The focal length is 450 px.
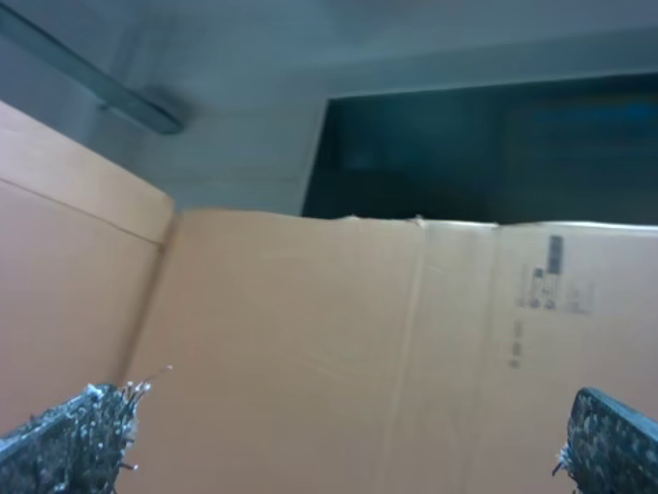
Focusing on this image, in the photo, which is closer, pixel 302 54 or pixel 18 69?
pixel 302 54

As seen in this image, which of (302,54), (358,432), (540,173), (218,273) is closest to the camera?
(358,432)

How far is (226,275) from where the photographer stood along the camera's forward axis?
41.49 inches

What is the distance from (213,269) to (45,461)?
1037 mm

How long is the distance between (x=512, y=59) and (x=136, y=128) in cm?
216.6

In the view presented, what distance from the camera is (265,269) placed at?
1.007 metres

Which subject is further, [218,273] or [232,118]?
[232,118]

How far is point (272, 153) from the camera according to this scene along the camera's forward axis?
2.220 metres

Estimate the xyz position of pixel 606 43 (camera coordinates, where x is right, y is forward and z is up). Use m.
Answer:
(1.067, 1.628, 0.783)

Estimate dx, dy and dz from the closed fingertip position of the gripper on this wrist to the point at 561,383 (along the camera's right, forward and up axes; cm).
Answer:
(35.1, 56.3, -17.5)

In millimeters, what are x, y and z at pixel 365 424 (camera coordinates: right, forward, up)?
(66, 789, -316)

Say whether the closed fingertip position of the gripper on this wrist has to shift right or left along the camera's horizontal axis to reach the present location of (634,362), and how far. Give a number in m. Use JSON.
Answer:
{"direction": "right", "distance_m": 0.441}

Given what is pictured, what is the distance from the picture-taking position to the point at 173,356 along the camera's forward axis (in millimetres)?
1053

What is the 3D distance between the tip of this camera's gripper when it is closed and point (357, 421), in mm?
759

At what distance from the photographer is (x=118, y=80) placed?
2610mm

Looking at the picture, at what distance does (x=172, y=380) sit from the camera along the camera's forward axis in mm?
1033

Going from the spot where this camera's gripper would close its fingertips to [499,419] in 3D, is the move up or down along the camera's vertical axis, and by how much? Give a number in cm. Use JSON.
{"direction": "down", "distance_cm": 23.7}

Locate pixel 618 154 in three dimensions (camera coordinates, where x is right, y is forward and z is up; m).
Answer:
(1.099, 1.608, 0.351)

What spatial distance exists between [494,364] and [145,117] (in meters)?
2.381

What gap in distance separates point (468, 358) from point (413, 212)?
1.216 meters

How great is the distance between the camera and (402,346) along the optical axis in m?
0.801

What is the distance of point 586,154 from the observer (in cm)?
166.2

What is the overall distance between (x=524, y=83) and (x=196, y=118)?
1725mm

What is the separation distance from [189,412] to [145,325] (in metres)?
0.266

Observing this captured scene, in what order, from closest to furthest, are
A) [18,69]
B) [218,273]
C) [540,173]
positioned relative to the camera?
1. [218,273]
2. [540,173]
3. [18,69]

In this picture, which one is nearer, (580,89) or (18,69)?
(580,89)

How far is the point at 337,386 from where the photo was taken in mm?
838
